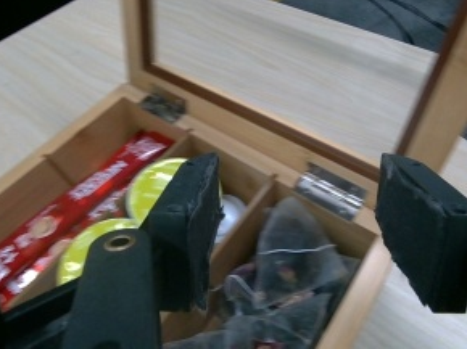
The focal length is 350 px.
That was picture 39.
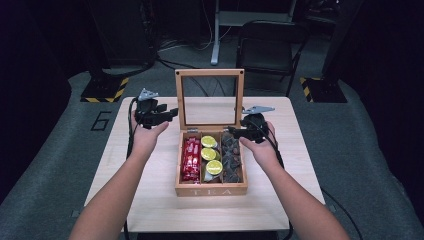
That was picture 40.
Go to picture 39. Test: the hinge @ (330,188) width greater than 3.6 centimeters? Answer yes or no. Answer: No
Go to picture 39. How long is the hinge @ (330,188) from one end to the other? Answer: Approx. 3.9 centimeters
